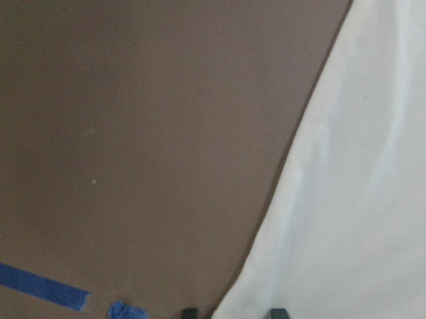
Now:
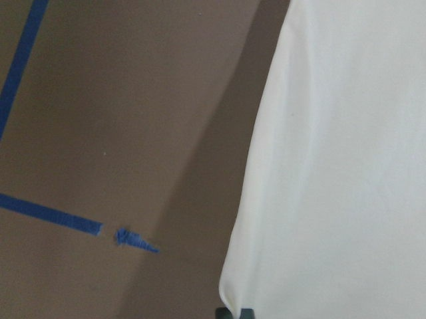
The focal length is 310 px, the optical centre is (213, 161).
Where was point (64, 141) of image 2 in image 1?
[33, 163]
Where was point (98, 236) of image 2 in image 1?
[81, 312]
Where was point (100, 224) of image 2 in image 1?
[85, 293]
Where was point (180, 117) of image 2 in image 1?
[212, 129]
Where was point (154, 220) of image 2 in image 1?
[168, 291]
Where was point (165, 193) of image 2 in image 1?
[187, 247]
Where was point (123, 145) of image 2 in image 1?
[123, 171]
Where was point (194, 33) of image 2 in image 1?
out of view
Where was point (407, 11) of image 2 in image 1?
out of view
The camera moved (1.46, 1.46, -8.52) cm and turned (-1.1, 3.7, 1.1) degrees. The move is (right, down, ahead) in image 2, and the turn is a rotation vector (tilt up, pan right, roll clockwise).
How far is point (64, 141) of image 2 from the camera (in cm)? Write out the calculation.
In image 1: (33, 163)
Lens distortion: small
With the camera's turn undone = (33, 163) rotated by (1.1, -3.7, -1.1) degrees = (5, 161)
Disparity in x = 5 - 64 = -59 px
Pixels from centre = 5 - 213 = -208 px
Depth = (focal length * move right - pixels from centre * move ahead) / disparity = (310 * 1.46 - (-208) * (-8.52)) / (-59) = (452.6 - 1772.16) / (-59) = -1319.56 / (-59) = 22.4 cm
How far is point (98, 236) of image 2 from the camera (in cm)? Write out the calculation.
In image 1: (81, 312)
Lens distortion: small
With the camera's turn undone = (81, 312) rotated by (1.1, -3.7, -1.1) degrees = (61, 312)
Disparity in y = 312 - 236 = 76 px
Pixels from centre = 312 - 161 = 151 px
Depth = (focal length * move down - pixels from centre * move ahead) / disparity = (310 * 1.46 - 151 * (-8.52)) / 76 = (452.6 - (-1286.52)) / 76 = 1739.12 / 76 = 22.9 cm
